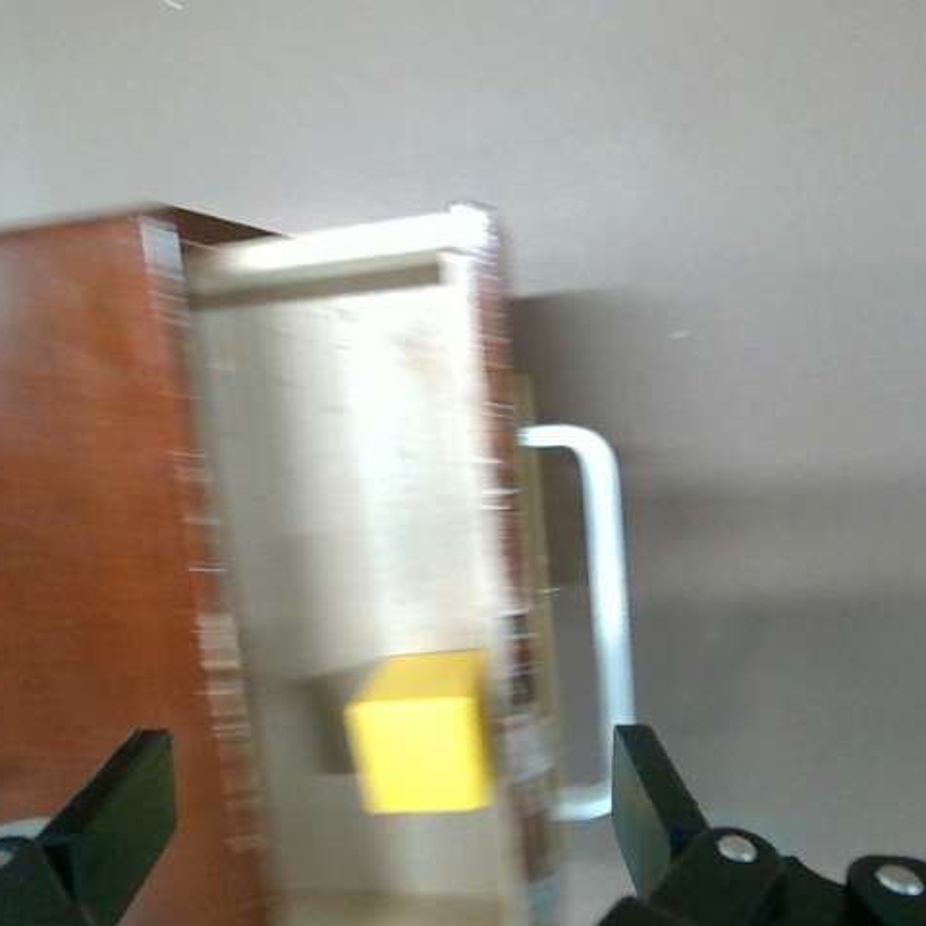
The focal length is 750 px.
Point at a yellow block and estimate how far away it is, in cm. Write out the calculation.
Location: (421, 730)
Edge pixels: (413, 655), (423, 813)
Apparent span = √((423 - 413)² + (813 - 655)²) = 158 px
True span ≈ 6.2 cm
Depth = focal length · true span / apparent span = 750 · 6.2 / 158 = 29.4 cm
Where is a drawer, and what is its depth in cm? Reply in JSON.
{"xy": [369, 560], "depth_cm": 32.8}
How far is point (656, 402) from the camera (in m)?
0.418
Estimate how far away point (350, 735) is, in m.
0.343
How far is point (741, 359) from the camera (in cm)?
40.4
